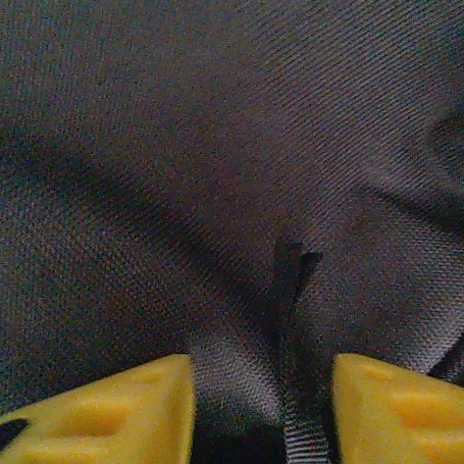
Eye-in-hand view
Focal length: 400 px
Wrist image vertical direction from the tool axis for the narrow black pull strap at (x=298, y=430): Down
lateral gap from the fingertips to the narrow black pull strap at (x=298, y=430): Right 0.8 cm
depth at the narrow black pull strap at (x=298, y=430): 9.3 cm
